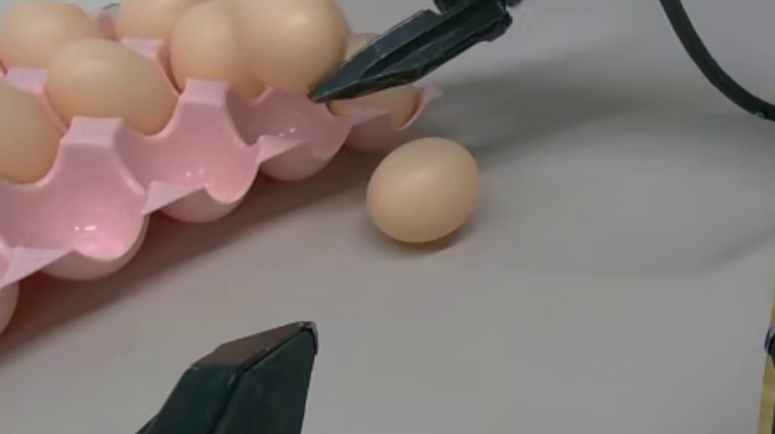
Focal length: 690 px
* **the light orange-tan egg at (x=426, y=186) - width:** 4.3 centimetres
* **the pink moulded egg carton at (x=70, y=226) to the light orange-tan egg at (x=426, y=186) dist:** 12.4 centimetres
